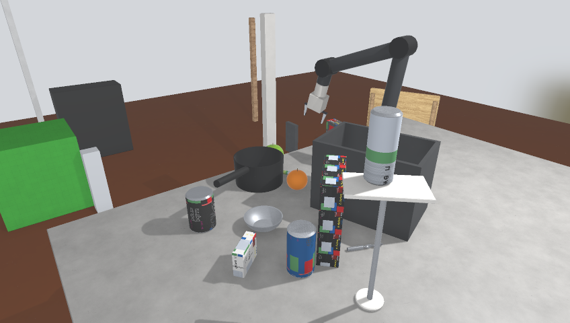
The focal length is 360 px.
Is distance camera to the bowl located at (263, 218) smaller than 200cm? Yes
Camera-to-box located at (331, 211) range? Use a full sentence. Seen from the camera, the box located at (331, 211) lies at a depth of 79.0cm.
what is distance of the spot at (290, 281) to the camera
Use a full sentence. Relative to the camera, the spot at (290, 281) sits at a depth of 81.3cm.
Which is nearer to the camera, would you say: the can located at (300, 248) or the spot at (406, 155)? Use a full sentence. Comparing how far the can located at (300, 248) and the spot at (406, 155) are from the camera, the nearer is the can located at (300, 248).
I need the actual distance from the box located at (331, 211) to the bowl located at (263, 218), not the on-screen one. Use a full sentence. The direct distance between the box located at (331, 211) and the bowl located at (263, 218) works out to 29.6cm.
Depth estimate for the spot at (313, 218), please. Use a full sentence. The spot at (313, 218) has a depth from the camera of 104.0cm.
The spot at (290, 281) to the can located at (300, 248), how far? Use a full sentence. Measured in 3D, the distance from the spot at (290, 281) to the can located at (300, 248) is 9.2cm.
